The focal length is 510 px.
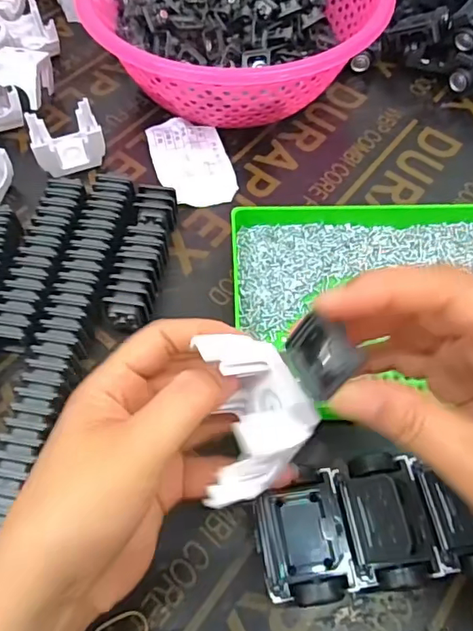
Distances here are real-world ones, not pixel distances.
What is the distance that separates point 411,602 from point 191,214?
295 mm

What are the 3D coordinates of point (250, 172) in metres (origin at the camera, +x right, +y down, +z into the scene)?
(0.012, -0.123, 0.429)

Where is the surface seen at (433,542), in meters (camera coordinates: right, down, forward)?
(0.098, 0.112, 0.269)

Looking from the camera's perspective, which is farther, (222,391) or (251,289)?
(251,289)

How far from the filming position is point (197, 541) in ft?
1.002

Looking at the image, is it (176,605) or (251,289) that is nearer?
(176,605)

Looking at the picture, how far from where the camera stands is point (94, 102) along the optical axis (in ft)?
1.532

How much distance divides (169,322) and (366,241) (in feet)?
0.641

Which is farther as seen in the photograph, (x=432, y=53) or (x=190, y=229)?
(x=432, y=53)

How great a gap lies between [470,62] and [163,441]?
0.438 metres

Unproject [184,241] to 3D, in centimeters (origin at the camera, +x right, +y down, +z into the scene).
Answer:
(-4.1, -5.9, 39.8)

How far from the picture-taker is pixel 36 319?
33.5 cm

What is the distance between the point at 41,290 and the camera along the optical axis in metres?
0.344

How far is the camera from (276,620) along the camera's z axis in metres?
0.290

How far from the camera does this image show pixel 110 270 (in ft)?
1.160

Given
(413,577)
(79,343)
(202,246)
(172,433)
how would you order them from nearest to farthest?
(172,433) < (413,577) < (79,343) < (202,246)

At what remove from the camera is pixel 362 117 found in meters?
0.465

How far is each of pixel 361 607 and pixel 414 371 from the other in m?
0.150

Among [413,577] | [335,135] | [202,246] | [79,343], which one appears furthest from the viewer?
[335,135]

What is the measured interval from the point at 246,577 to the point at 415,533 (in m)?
0.096

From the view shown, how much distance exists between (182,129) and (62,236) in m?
0.148

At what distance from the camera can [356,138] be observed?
0.454 m

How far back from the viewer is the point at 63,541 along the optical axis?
18.9 cm
